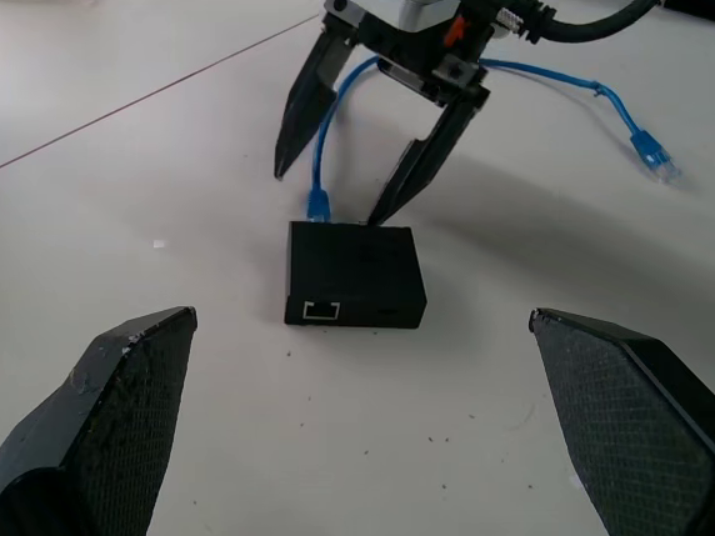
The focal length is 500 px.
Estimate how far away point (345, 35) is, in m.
0.213
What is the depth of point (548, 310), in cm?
9.3
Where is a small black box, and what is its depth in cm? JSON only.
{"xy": [353, 275], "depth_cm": 20.0}
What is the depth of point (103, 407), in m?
0.063
